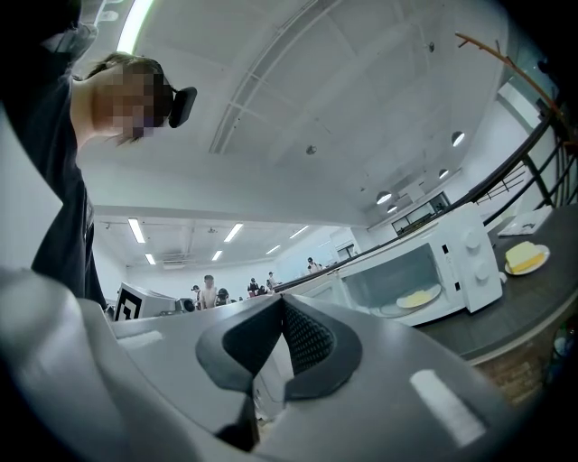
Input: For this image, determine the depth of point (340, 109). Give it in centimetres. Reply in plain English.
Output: The camera sees point (340, 109) at a depth of 216.9 centimetres.
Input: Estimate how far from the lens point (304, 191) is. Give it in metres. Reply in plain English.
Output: Measured from the camera, point (304, 191) is 3.442 metres away.
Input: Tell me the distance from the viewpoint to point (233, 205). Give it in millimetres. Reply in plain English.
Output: Point (233, 205) sits 2025 millimetres from the camera.
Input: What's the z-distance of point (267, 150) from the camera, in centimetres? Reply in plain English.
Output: From the lens, point (267, 150) is about 270.0 centimetres away.
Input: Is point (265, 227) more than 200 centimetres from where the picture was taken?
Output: Yes
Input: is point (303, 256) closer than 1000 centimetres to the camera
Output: Yes
